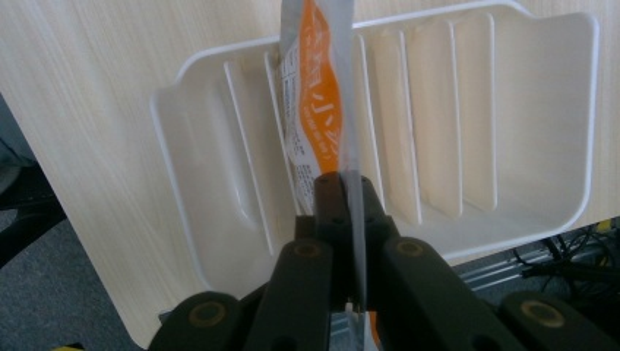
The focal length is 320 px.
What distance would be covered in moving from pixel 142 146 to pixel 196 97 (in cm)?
6.3

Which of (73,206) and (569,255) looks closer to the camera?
(73,206)

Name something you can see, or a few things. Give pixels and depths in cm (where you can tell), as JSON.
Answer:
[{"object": "rack", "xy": [512, 110], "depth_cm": 22.3}, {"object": "pouch", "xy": [322, 110]}]

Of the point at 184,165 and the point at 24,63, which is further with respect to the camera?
the point at 24,63

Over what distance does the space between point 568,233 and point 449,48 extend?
116.1 cm

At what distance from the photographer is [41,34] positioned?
21.9 cm

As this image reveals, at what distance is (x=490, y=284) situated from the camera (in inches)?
41.95

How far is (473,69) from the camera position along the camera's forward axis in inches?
8.44

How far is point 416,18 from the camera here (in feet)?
0.615

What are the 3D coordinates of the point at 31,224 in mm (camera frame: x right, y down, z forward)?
(-407, 72, 462)

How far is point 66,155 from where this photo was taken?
24.0 cm

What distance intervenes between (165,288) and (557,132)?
318mm

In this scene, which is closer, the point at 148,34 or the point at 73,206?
the point at 148,34

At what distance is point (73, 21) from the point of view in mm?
218

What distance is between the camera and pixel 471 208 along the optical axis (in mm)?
232

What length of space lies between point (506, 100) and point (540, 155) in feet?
0.147

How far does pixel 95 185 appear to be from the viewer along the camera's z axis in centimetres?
24.8

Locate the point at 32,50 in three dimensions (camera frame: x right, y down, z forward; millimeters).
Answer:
(-193, -87, 220)
